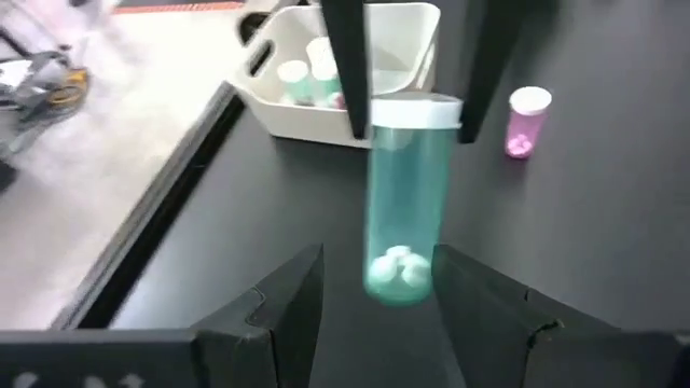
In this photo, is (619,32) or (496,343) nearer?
(496,343)

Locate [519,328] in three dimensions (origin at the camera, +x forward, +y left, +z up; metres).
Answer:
(0.062, -0.031, -0.023)

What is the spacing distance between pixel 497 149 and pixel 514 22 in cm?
26.2

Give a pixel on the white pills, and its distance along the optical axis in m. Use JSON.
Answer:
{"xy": [409, 269], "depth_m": 0.110}

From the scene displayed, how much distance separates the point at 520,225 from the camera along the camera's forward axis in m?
0.28

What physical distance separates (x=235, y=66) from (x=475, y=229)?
28.7cm

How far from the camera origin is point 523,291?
0.07 meters

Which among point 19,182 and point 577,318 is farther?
point 19,182

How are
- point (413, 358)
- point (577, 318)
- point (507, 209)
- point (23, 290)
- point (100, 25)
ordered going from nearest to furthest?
point (577, 318) < point (413, 358) < point (507, 209) < point (23, 290) < point (100, 25)

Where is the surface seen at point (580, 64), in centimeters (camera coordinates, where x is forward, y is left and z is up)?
(36.1, -24.3, 13.9)

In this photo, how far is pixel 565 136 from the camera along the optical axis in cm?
31.8

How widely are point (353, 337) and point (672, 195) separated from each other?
0.27 m

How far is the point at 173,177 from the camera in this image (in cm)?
39.1

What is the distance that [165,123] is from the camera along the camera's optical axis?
1849 millimetres

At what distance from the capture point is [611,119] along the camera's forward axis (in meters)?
0.32

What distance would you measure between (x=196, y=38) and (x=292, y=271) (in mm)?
2650

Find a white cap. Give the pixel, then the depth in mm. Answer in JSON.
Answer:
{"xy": [416, 112], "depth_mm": 89}

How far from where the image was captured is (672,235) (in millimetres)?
250

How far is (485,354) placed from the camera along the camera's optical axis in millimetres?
74
